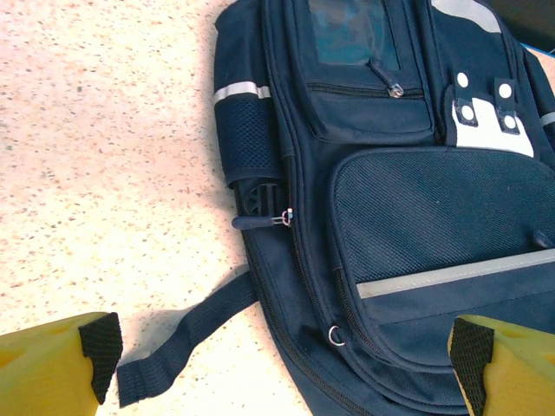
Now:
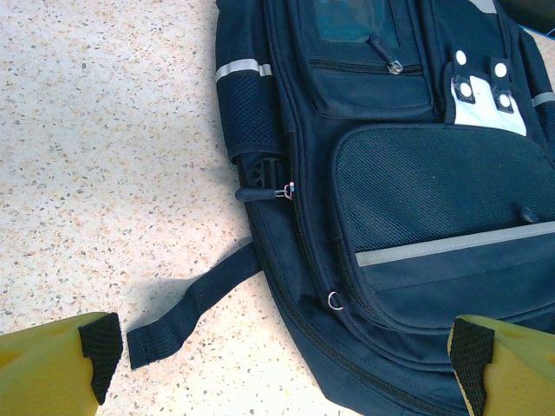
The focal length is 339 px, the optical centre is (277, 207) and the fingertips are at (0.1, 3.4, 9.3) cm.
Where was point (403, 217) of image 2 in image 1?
[407, 244]
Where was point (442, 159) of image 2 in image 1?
[446, 183]
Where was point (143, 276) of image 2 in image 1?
[135, 306]
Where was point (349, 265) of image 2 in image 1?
[349, 297]
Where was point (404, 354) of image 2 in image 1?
[412, 395]
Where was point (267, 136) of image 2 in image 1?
[265, 160]
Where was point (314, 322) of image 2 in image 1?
[312, 358]
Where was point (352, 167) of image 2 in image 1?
[351, 193]
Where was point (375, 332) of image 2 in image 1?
[381, 370]
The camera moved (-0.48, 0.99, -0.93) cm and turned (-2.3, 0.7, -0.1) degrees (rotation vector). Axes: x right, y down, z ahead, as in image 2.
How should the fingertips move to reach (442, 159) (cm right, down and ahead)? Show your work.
Same point in image 1: (446, 183)
Lens distortion: small
Corrected for the turn = (446, 183) rotated by (2.3, -0.7, 0.1) degrees = (442, 170)
Parallax in y = 170 − 159 = 11 px
Pixels from centre = 170 − 207 = -37 px
Depth = (focal length × move down − pixels from centre × move ahead) ÷ parallax = (339 × 0.99 − (-37) × (-0.93)) ÷ 11 = (335.61 − 34.41) ÷ 11 = 301.2 ÷ 11 = 27.4 cm
Right of the camera = (x − centre x) × depth ÷ focal length = (442 − 277) × 27.4 ÷ 339 = 13.3 cm
Down from the camera = (y − centre y) × depth ÷ focal length = (159 − 207) × 27.4 ÷ 339 = -3.9 cm
From the fingertips = (right, down, depth) − fingertips = (13.3, -3.9, 27.4) − (0.1, 3.4, 9.3) = (13.2, -7.3, 18.1) cm
If I closed now, would that point be between the fingertips? no
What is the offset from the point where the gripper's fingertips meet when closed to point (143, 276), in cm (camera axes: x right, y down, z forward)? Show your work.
Same point in image 1: (135, 306)
Lens distortion: small
Corrected for the turn = (135, 306) rotated by (2.3, -0.7, 0.1) degrees = (132, 292)
Parallax in y = 292 − 276 = 16 px
Pixels from centre = 292 − 207 = 85 px
Depth = (focal length × move down − pixels from centre × move ahead) ÷ parallax = (339 × 0.99 − 85 × (-0.93)) ÷ 16 = (335.61 − (-79.05)) ÷ 16 = 414.66 ÷ 16 = 25.9 cm
Right of the camera = (x − centre x) × depth ÷ focal length = (143 − 277) × 25.9 ÷ 339 = -10.2 cm
Down from the camera = (y − centre y) × depth ÷ focal length = (276 − 207) × 25.9 ÷ 339 = 5.3 cm
From the fingertips = (right, down, depth) − fingertips = (-10.2, 5.3, 25.9) − (0.1, 3.4, 9.3) = (-10.3, 1.9, 16.6) cm
If I closed now, would that point be between the fingertips? no
